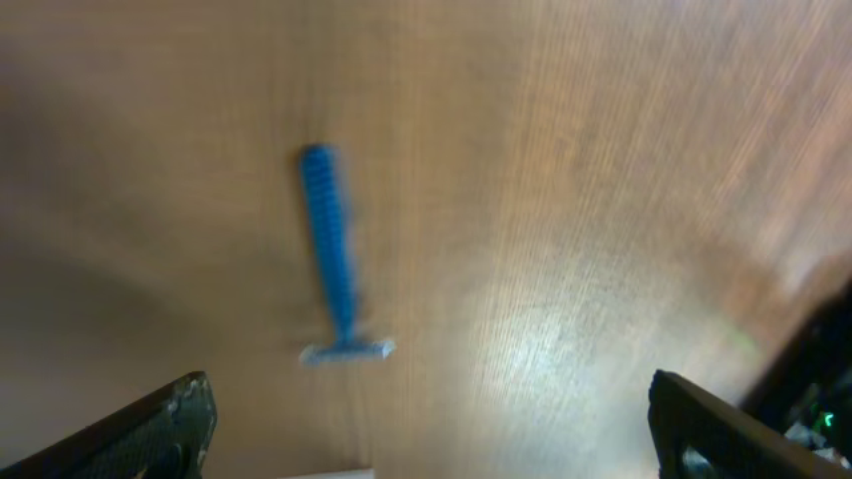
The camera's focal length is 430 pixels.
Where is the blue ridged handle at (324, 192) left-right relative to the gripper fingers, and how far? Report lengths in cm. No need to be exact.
4 left
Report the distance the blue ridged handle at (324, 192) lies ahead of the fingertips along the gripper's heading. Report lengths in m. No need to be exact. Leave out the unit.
0.10
